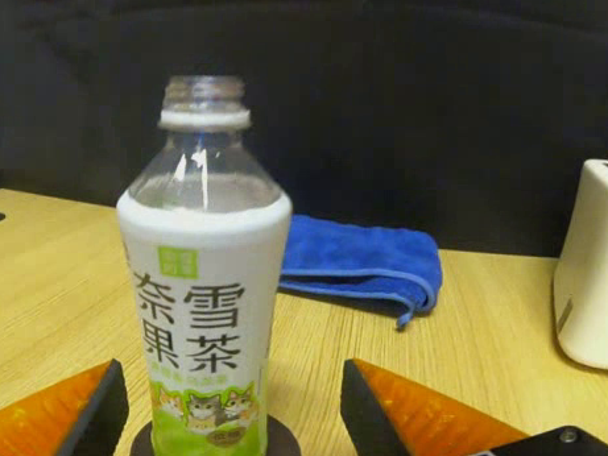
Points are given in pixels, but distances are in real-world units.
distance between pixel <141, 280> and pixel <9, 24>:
59.2 centimeters
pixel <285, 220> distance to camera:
12.2 centimeters
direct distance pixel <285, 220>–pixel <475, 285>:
32.8 centimeters
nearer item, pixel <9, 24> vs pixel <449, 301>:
pixel <449, 301>
